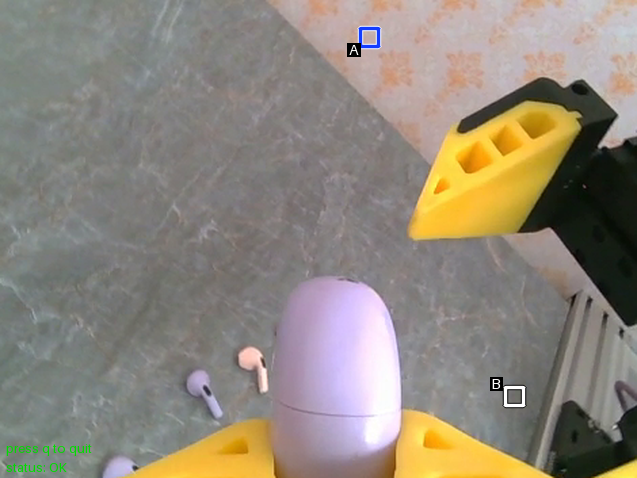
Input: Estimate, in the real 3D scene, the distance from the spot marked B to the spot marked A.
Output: 49cm
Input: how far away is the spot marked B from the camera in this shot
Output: 51cm
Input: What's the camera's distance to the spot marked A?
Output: 72cm
